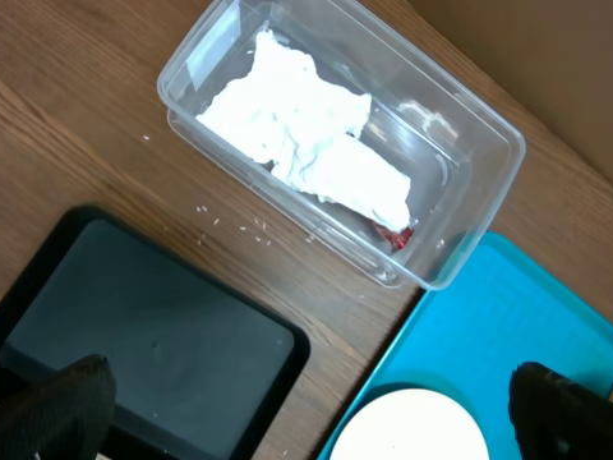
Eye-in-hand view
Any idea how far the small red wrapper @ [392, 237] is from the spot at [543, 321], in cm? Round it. 24 cm
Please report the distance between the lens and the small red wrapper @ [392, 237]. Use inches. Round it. 17 in
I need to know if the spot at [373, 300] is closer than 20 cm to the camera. no
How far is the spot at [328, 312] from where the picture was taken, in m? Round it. 0.46 m
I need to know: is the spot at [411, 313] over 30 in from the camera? no
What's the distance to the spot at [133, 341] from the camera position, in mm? 418 mm
